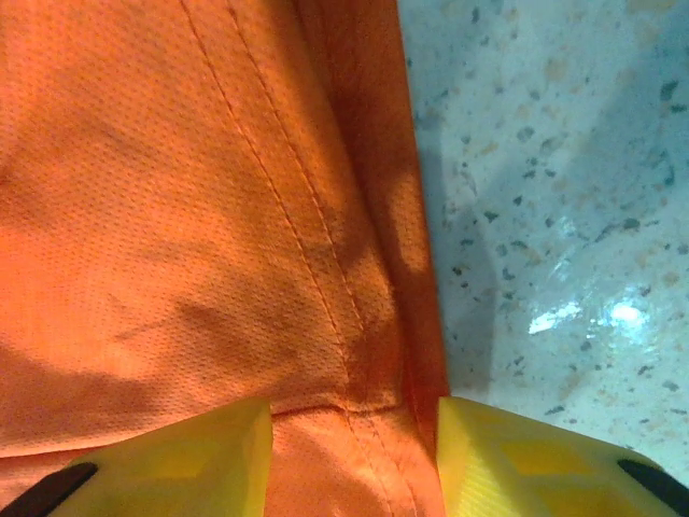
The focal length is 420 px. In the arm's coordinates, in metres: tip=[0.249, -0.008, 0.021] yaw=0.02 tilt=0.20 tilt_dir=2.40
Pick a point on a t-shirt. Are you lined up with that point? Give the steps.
T-shirt: at (162, 215)
Where the gripper would land: (356, 398)
Error right in the picture ≈ -0.042 m
Error up in the picture ≈ 0.044 m
Picture right, in the arm's axes = (cos(yaw), sin(yaw)) = (cos(0.02), sin(0.02)) = (1.000, 0.020)
Picture up, in the arm's axes = (-sin(yaw), cos(yaw)) = (-0.020, 1.000)
Move = error right × picture right + error up × picture up = -0.042 × (1.000, 0.020) + 0.044 × (-0.020, 1.000) = (-0.043, 0.043) m
New position = tip + move = (0.249, -0.008) + (-0.043, 0.043) = (0.206, 0.035) m
Length of the move = √((-0.043)² + 0.043²) = 0.061 m
Lined up (within 0.02 m)? 0.061 ≥ 0.02, so no
